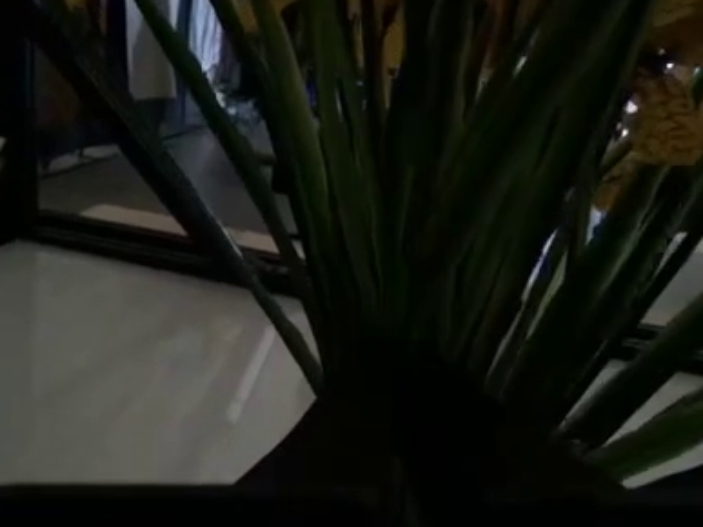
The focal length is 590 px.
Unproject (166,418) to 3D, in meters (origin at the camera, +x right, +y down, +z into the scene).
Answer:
(-0.116, 0.097, 0.362)

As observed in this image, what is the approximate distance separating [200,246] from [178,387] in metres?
0.206

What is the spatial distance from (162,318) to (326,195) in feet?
1.350

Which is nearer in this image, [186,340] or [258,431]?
[258,431]

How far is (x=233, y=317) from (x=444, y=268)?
16.69 inches

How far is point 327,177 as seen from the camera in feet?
0.341

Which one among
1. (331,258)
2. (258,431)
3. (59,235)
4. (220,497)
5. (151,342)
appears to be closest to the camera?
(220,497)

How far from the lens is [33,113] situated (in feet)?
1.769

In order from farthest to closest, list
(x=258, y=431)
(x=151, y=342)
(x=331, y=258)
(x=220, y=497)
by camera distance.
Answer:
(x=151, y=342) → (x=258, y=431) → (x=331, y=258) → (x=220, y=497)

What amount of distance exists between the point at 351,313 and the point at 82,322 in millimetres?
407

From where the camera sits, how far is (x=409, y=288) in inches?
4.05

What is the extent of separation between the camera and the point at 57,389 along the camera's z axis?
368mm

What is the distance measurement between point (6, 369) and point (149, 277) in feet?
0.614

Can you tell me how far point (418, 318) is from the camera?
103 mm

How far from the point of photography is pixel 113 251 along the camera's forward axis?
0.573m

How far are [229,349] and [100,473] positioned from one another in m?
0.157

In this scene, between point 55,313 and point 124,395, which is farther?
point 55,313

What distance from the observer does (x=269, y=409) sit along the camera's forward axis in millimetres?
393

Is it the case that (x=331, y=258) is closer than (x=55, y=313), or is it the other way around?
(x=331, y=258)

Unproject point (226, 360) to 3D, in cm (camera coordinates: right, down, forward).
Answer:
(-9.5, 7.3, 44.1)

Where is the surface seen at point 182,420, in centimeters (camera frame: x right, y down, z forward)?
(-10.6, 9.9, 36.5)

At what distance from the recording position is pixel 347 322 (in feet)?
0.345

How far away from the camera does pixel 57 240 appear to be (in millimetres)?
573
